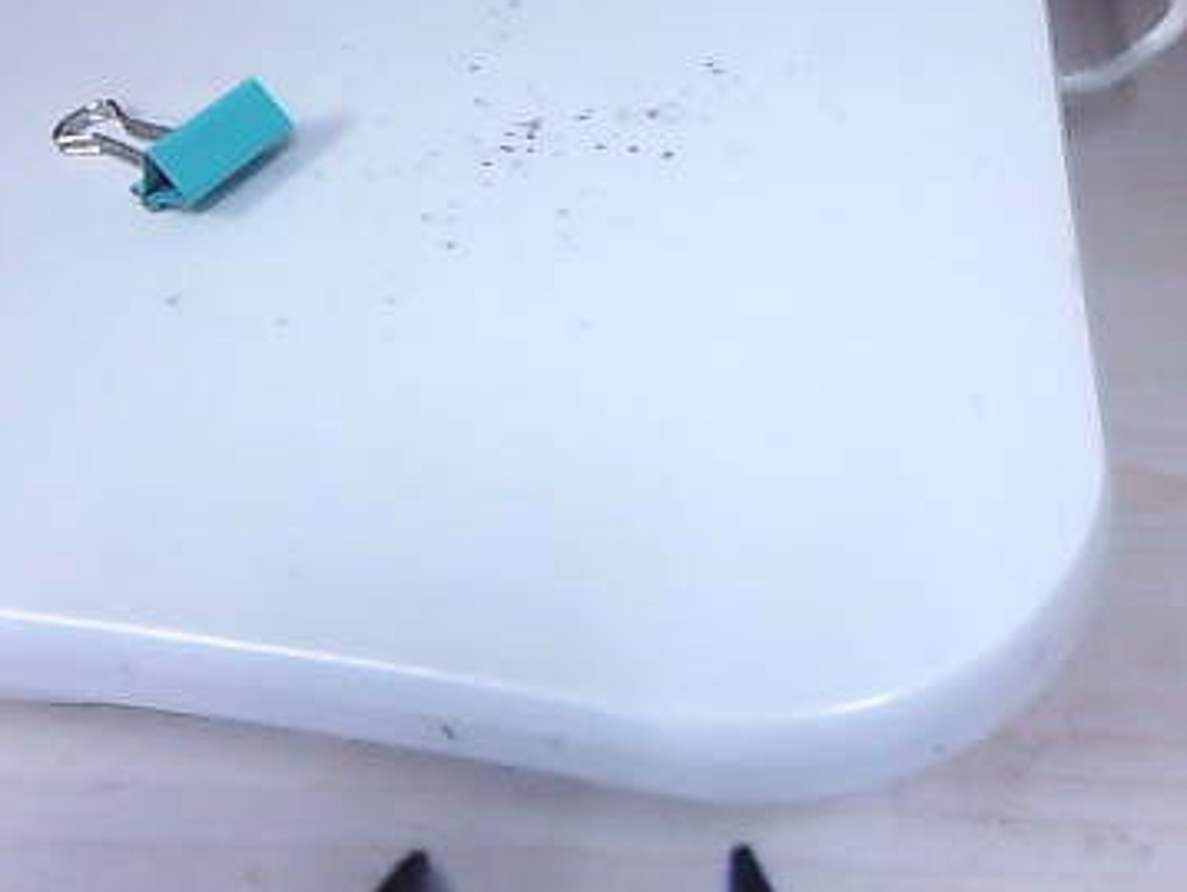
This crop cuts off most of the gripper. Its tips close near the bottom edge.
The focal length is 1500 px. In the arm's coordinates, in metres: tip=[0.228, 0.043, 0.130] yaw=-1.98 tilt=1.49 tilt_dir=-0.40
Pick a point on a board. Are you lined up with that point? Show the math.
Board: at (747, 489)
Where the gripper would land if lowered vertically: below the picture
Gap right in the picture ≈ 0.003 m
Gap up in the picture ≈ 0.097 m
Picture right, in the arm's axes = (cos(yaw), sin(yaw)) = (cos(-1.98), sin(-1.98)) = (-0.398, -0.917)
Picture up, in the arm's axes = (-sin(yaw), cos(yaw)) = (0.917, -0.398)
Move = gap right × picture right + gap up × picture up = 0.003 × (-0.398, -0.917) + 0.097 × (0.917, -0.398) = (0.088, -0.041) m
New position = tip + move = (0.228, 0.043) + (0.088, -0.041) = (0.316, 0.002) m
Distance to move = √(0.088² + (-0.041)²) = 0.097 m
Lined up (within 0.02 m)? 0.097 ≥ 0.02, so no
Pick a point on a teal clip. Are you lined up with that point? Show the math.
Teal clip: at (210, 144)
Where the gripper would land if lowered vertically: below the picture
Gap right in the picture ≈ -0.092 m
Gap up in the picture ≈ 0.172 m
Picture right, in the arm's axes = (cos(yaw), sin(yaw)) = (cos(-1.98), sin(-1.98)) = (-0.398, -0.917)
Picture up, in the arm's axes = (-sin(yaw), cos(yaw)) = (0.917, -0.398)
Move = gap right × picture right + gap up × picture up = -0.092 × (-0.398, -0.917) + 0.172 × (0.917, -0.398) = (0.194, 0.016) m
New position = tip + move = (0.228, 0.043) + (0.194, 0.016) = (0.422, 0.059) m
Distance to move = √(0.194² + 0.016²) = 0.195 m
Lined up (within 0.02 m)? 0.195 ≥ 0.02, so no
